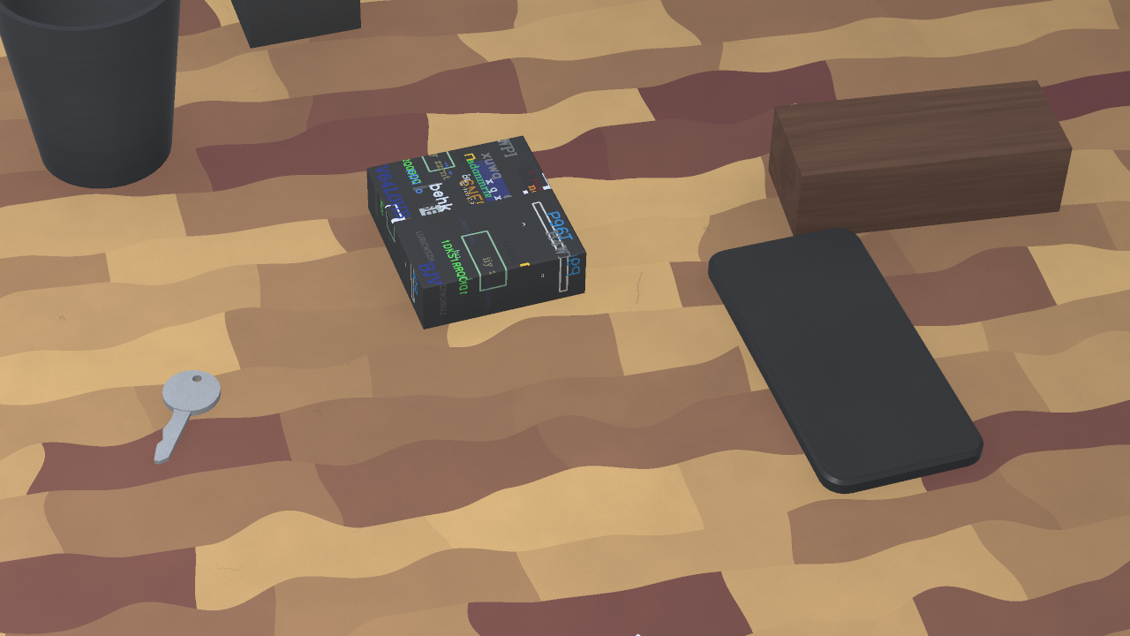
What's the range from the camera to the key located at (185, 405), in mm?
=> 1041
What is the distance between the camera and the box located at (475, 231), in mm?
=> 1090
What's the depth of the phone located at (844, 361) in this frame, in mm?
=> 1061
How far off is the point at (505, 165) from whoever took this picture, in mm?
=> 1124
